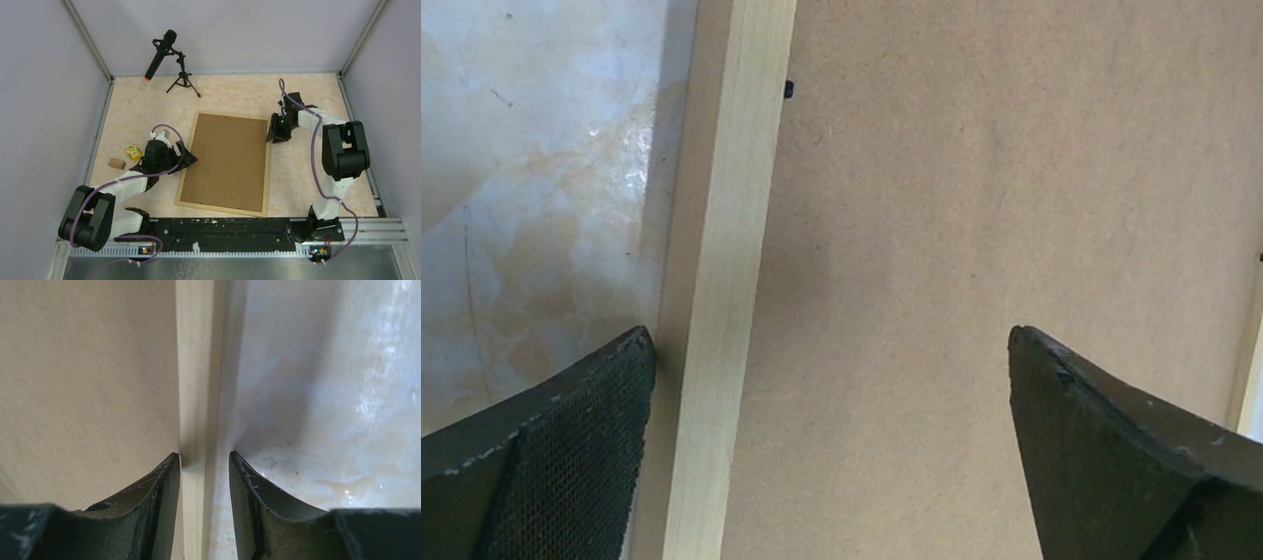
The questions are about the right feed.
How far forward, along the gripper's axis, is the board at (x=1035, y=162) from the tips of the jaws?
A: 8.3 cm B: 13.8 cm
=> A: 8.3 cm
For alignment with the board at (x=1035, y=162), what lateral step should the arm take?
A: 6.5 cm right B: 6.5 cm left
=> A: 6.5 cm right
